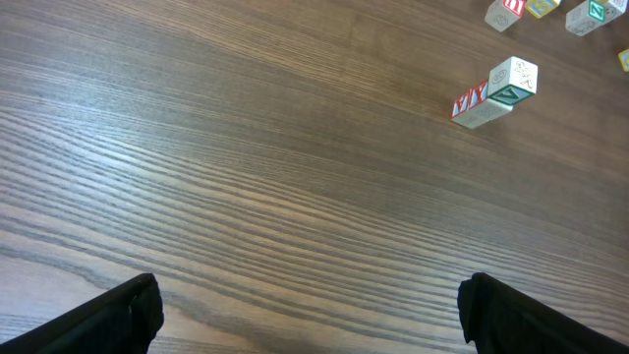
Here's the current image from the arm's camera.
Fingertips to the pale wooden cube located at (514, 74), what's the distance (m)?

0.300 metres.

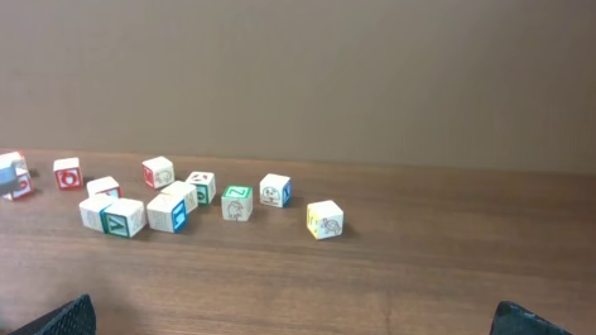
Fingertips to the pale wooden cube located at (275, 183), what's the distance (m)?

0.410 metres.

